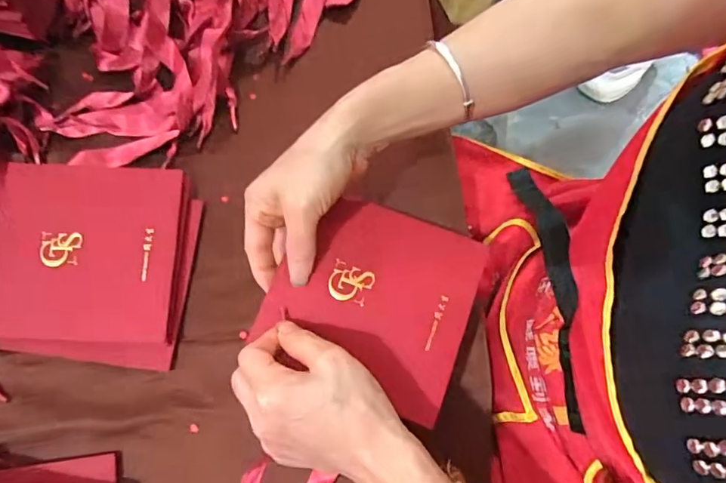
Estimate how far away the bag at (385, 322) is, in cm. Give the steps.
Edge pixels: (279, 266), (464, 339)
True span ≈ 14.1 cm
Span in pixels = √((464 − 279)² + (339 − 266)²) = 199 px
Focal length ≈ 470 px
Distance = focal length × true span / span in pixels = 470 × 14.1 / 199 = 33.3 cm
